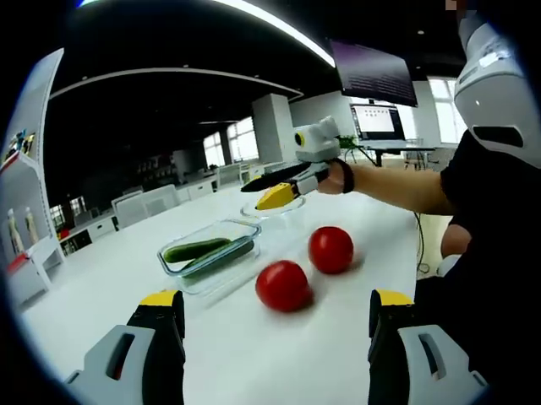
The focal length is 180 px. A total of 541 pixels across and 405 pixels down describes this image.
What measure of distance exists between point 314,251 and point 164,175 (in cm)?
398.0

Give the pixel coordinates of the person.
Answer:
(494,211)

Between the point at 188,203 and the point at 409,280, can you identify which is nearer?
the point at 409,280

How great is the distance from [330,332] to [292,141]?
4765 mm

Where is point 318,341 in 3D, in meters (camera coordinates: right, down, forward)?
(0.045, 0.147, 0.148)

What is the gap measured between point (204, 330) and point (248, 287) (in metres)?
0.101

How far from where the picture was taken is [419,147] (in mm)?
619

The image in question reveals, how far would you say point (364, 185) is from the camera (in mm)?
317

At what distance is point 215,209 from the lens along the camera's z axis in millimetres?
781

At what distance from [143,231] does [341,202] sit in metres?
0.841

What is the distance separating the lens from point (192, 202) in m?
1.067

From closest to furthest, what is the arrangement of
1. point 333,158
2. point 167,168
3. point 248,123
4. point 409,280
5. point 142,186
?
point 409,280 < point 333,158 < point 142,186 < point 167,168 < point 248,123

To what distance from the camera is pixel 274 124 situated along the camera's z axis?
4.140m

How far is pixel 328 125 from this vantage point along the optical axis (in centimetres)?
27.5

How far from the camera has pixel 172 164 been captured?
3.427 m

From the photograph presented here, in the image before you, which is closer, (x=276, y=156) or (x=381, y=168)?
(x=381, y=168)

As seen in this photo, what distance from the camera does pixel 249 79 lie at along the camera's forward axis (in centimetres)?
299.1

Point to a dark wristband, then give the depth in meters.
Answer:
(347, 176), 0.311 meters

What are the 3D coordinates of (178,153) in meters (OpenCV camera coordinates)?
(-2.323, -1.227, 3.681)
